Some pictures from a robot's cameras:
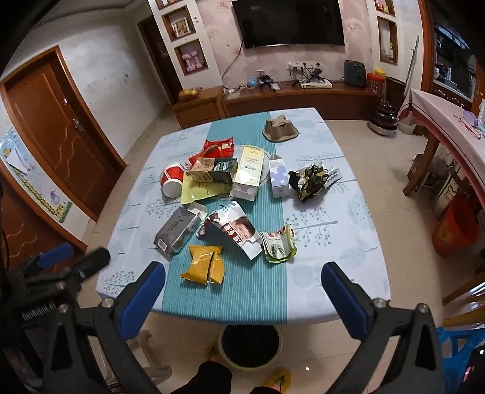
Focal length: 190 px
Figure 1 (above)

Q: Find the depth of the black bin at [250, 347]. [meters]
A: It's 0.58 m away.
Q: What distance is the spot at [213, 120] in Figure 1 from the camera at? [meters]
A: About 1.64 m.
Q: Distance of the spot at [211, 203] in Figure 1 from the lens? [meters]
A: Close to 0.41 m.
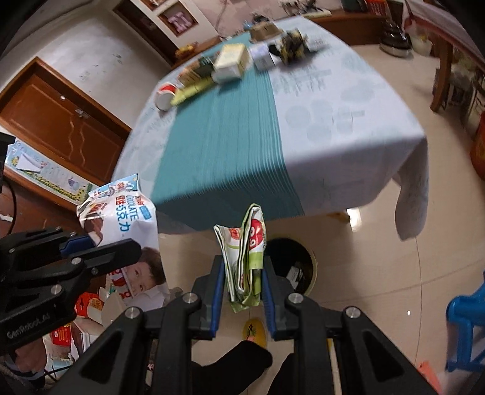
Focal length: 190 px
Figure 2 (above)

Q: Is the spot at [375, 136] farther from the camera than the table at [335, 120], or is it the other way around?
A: The table at [335, 120].
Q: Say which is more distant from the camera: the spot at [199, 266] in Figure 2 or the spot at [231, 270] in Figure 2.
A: It would be the spot at [199, 266] in Figure 2.
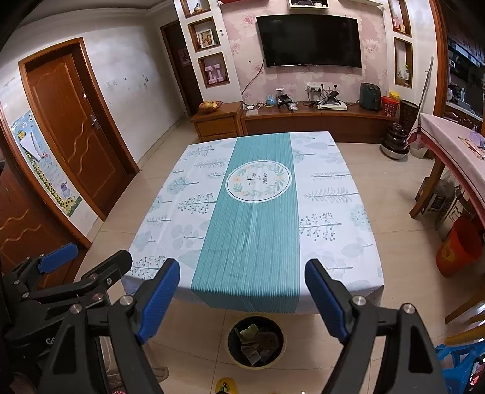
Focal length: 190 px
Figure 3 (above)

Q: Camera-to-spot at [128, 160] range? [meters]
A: That's 2.12 m.
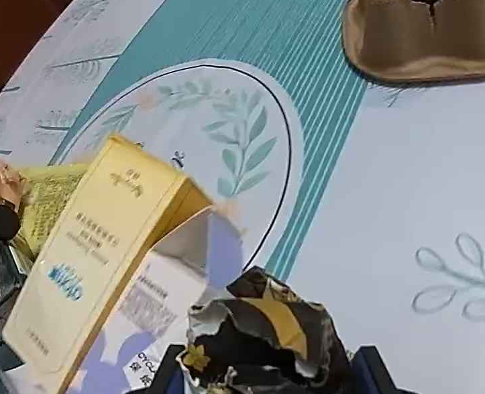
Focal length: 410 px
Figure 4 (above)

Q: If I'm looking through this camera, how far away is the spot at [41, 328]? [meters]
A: The spot at [41, 328] sits about 0.15 m away.
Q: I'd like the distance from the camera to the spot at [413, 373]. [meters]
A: About 0.13 m.
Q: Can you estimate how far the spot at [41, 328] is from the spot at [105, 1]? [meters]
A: It comes to 0.41 m.
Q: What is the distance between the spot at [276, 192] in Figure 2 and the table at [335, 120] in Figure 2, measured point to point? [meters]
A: Approximately 0.12 m.
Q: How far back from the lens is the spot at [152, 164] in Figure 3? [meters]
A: Estimated at 2.31 m.
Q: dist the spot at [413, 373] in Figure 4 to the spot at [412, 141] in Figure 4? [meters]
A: Roughly 0.10 m in a straight line.
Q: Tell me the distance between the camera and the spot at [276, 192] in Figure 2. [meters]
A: I'd estimate 0.24 m.
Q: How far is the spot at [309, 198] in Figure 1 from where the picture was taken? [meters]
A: The depth is 0.34 m.
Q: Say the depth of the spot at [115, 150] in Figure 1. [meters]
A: Close to 1.85 m.
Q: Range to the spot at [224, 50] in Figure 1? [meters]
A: About 1.41 m from the camera.
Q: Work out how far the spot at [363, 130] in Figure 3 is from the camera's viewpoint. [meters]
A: That's 1.67 m.
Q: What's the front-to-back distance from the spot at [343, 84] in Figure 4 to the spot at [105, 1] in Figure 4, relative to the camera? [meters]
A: The spot at [105, 1] in Figure 4 sits 0.22 m further back.
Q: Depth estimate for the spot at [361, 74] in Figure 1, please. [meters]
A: 1.23 m.
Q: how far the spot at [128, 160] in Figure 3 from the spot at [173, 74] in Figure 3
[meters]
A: Looks like 2.03 m.
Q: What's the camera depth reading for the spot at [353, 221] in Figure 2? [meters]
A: Approximately 0.70 m.
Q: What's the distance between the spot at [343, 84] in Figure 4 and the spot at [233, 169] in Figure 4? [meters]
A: Approximately 0.07 m.
